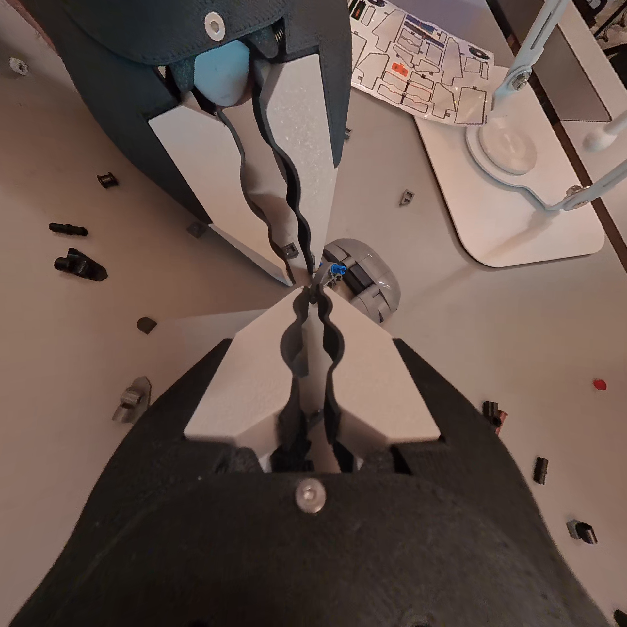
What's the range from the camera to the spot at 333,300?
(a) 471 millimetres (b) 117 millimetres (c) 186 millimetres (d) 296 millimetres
(b)
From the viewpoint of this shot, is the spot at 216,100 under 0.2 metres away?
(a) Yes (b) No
(a)
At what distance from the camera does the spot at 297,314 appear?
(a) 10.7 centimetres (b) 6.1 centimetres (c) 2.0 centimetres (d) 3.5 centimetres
(a)
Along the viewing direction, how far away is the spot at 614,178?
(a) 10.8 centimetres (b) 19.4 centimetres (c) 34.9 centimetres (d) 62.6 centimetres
(b)
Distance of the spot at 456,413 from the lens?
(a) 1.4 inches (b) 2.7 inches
(b)
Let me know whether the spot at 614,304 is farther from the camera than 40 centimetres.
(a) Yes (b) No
(b)
